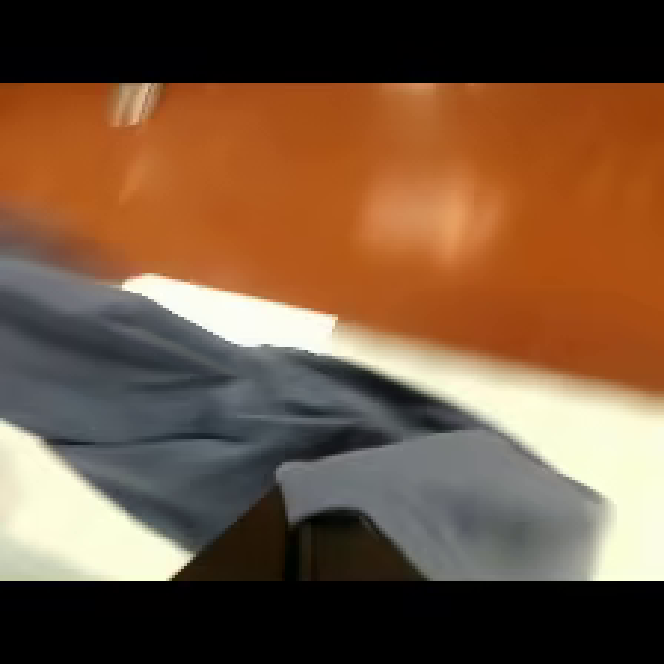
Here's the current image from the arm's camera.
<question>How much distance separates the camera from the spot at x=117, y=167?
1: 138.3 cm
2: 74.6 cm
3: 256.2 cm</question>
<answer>2: 74.6 cm</answer>
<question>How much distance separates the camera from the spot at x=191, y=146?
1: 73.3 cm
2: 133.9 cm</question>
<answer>1: 73.3 cm</answer>
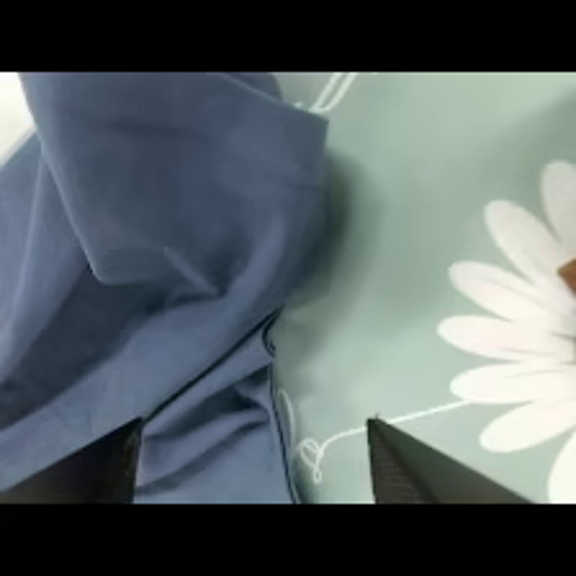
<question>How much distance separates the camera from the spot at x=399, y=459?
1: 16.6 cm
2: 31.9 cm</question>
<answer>1: 16.6 cm</answer>
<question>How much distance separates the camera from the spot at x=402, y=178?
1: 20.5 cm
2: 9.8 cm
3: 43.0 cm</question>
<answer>1: 20.5 cm</answer>
